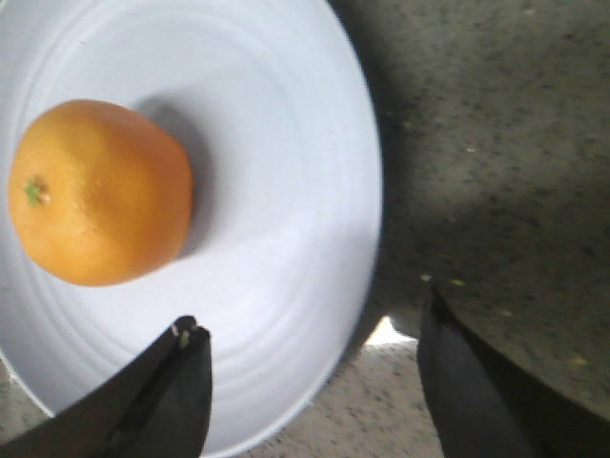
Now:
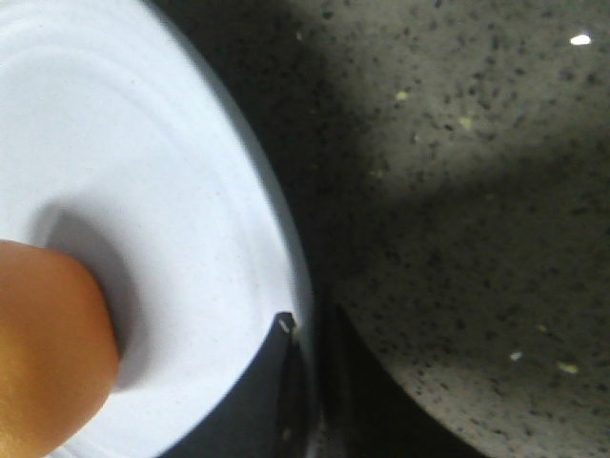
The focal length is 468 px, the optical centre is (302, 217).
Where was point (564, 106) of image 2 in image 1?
[466, 119]
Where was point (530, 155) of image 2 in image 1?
[445, 147]
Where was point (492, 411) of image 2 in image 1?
[408, 318]
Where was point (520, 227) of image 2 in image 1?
[436, 191]
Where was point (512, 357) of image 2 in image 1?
[424, 277]
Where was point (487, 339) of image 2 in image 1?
[410, 266]
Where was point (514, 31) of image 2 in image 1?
[441, 75]
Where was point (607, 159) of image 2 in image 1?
[487, 151]
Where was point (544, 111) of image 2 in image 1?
[455, 121]
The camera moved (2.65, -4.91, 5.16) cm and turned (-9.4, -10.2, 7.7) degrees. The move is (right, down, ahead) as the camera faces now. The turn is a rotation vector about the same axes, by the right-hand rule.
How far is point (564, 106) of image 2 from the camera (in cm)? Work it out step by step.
Same point in image 1: (466, 119)
Lens distortion: small
Without the rotation = (466, 119) rotated by (9.4, 10.2, -7.7) degrees = (557, -8)
Parallax in y = -8 - 106 = -114 px
Pixels from centre = -8 - 217 = -225 px
Depth = (focal length × move down - pixels from centre × move ahead) / parallax = (468 × (-4.91) - (-225) × 5.16) / (-114) = (-2297.88 - (-1161)) / (-114) = -1136.88 / (-114) = 10.0 cm
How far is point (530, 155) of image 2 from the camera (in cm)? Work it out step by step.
Same point in image 1: (445, 147)
Lens distortion: small
Without the rotation = (445, 147) rotated by (9.4, 10.2, -7.7) degrees = (533, 30)
Parallax in y = 30 - 155 = -125 px
Pixels from centre = 30 - 217 = -187 px
Depth = (focal length × move down - pixels from centre × move ahead) / parallax = (468 × (-4.91) - (-187) × 5.16) / (-125) = (-2297.88 - (-964.92)) / (-125) = -1332.96 / (-125) = 10.7 cm
